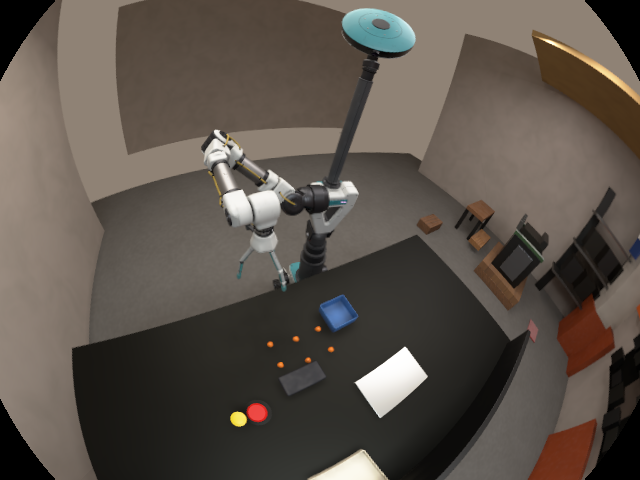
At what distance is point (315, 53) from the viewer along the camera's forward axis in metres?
4.00

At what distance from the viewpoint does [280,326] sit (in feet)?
2.64

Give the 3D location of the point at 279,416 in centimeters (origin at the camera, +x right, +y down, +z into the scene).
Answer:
(-13.8, 60.0, 55.0)

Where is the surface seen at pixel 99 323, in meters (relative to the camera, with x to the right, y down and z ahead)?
(-2.026, 0.767, 1.115)

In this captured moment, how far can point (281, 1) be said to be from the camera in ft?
8.53

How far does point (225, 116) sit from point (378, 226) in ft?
14.26

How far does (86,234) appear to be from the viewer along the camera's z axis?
4.473 feet

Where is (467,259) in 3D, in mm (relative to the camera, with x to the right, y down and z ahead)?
(2138, 283, 2606)

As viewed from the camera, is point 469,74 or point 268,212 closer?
point 268,212

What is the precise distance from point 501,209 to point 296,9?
624.3 cm

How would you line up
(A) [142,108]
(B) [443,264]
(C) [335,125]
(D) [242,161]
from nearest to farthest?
(D) [242,161], (B) [443,264], (A) [142,108], (C) [335,125]

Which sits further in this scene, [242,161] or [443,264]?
[443,264]

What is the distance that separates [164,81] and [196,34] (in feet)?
3.98

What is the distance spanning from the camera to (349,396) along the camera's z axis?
0.64 metres

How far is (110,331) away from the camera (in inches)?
44.12

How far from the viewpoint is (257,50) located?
337.5 centimetres

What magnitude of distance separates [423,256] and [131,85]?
5.77 metres

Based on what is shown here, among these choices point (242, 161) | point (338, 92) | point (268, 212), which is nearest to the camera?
point (268, 212)

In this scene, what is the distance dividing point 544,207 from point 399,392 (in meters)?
4.17

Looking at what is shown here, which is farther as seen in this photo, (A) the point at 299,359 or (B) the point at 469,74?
(B) the point at 469,74

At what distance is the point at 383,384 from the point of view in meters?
0.67

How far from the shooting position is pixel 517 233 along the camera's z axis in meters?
1.90

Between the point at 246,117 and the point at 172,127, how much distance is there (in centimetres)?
184.0
